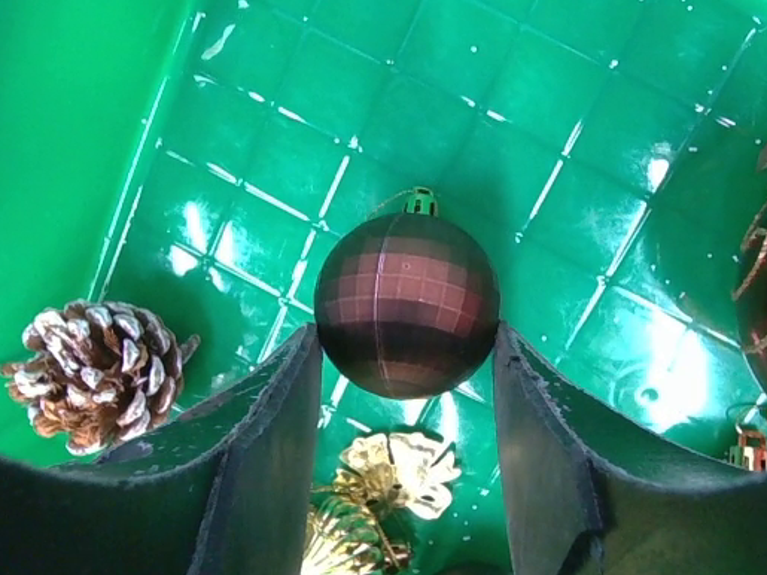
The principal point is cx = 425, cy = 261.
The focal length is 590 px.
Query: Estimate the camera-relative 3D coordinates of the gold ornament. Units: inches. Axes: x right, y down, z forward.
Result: -0.8, 3.0, 7.0
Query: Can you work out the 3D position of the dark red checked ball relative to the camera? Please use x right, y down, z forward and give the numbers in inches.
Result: -0.2, 0.4, 5.1
